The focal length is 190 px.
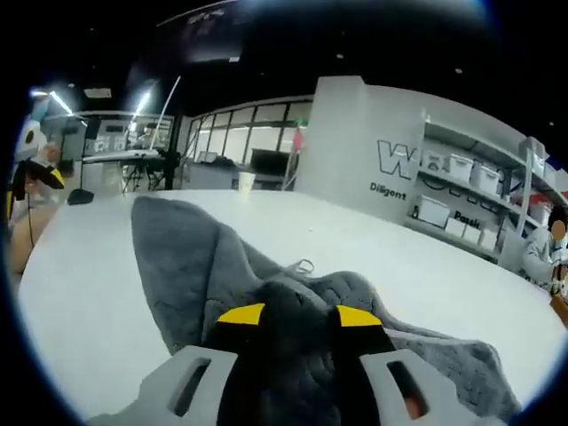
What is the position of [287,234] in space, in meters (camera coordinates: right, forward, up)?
(-0.015, 0.393, -0.029)

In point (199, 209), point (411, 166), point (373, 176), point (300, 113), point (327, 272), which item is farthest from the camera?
point (300, 113)

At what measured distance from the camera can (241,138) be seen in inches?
162.74

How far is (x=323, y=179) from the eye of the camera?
2.70 meters

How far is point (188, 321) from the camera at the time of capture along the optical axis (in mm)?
120

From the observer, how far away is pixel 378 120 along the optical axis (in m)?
2.18

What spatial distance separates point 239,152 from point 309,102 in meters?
2.05

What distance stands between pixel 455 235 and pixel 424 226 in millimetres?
405

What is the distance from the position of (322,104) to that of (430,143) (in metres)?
1.69

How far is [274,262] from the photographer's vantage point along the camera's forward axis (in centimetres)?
26.6

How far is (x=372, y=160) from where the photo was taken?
7.637 feet

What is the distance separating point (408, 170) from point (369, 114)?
0.97 meters

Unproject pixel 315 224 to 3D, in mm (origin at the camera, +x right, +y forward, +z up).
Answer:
(60, 527, -9)

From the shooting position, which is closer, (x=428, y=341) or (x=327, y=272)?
(x=428, y=341)

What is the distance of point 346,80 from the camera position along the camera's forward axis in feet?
7.27

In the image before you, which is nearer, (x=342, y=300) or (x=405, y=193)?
(x=342, y=300)

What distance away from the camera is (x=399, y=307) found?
8.01 inches

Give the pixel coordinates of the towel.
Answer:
(191,257)
